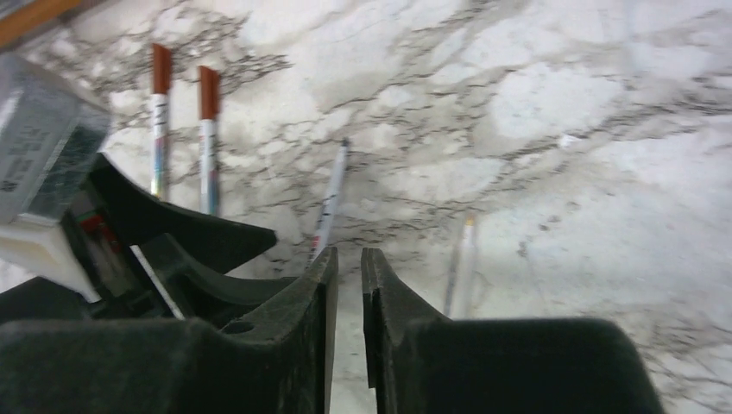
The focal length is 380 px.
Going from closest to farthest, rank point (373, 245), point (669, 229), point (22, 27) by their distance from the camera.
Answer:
point (669, 229) < point (373, 245) < point (22, 27)

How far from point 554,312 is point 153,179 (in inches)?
12.03

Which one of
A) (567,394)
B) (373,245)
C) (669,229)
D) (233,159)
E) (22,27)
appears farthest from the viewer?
(22,27)

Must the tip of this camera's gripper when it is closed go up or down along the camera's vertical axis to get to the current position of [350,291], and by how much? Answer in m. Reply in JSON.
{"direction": "down", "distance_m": 0.037}

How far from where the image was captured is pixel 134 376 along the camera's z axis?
0.102ft

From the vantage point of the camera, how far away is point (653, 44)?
0.195 metres

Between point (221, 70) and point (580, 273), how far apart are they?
0.936 ft

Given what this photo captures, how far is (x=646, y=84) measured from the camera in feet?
0.642

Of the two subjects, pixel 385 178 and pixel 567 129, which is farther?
pixel 385 178

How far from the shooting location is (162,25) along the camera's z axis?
1.018 feet

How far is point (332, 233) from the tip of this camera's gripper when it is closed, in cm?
10.9

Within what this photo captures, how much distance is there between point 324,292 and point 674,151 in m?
0.200

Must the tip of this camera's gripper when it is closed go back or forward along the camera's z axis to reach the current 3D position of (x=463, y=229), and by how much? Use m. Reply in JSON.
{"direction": "forward", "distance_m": 0.078}

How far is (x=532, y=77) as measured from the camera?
0.704ft

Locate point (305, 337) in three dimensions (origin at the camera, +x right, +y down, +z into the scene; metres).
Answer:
(-0.012, 0.024, 0.070)

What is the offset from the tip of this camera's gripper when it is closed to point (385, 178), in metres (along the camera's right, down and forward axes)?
(0.018, -0.038, 0.095)

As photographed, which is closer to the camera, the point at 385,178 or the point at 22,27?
the point at 385,178

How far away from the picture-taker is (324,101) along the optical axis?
0.259m

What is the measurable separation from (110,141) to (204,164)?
4.63 inches

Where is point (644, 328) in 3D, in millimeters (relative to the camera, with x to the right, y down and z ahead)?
(146, 63, 195)

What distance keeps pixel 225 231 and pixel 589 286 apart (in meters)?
0.214

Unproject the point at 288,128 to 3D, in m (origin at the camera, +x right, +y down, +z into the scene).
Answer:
(-0.058, -0.058, 0.269)

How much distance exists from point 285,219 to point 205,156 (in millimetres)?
81

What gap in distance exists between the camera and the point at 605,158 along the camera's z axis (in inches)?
7.95

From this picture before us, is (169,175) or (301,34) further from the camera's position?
(169,175)

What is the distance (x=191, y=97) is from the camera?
29.9cm

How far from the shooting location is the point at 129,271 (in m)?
0.159
